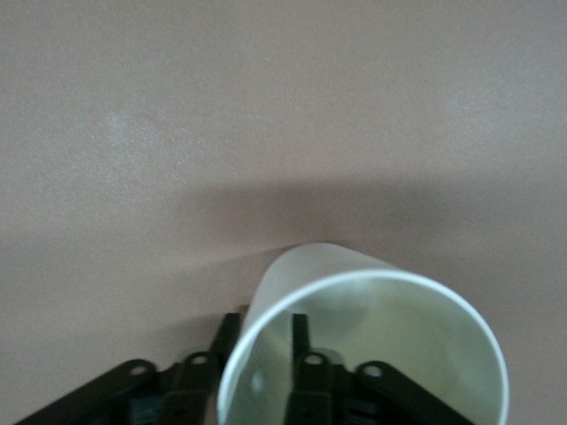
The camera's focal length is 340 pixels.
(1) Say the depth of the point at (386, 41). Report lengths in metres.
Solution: Approximately 0.162 metres.
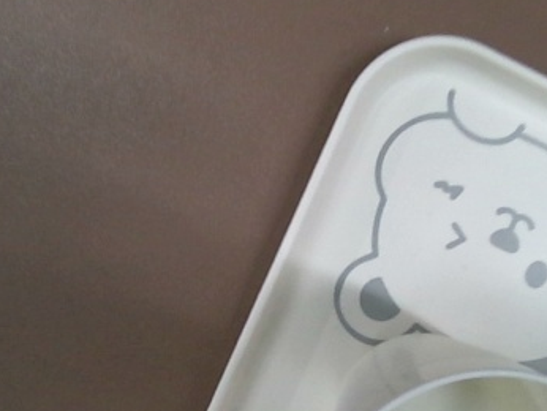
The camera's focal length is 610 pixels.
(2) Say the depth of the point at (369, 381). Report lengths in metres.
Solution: Approximately 0.189 metres.
